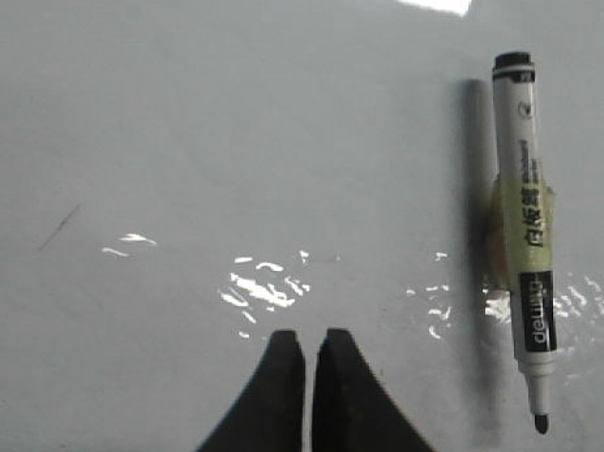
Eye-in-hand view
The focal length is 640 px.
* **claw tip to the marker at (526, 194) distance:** 14 centimeters.
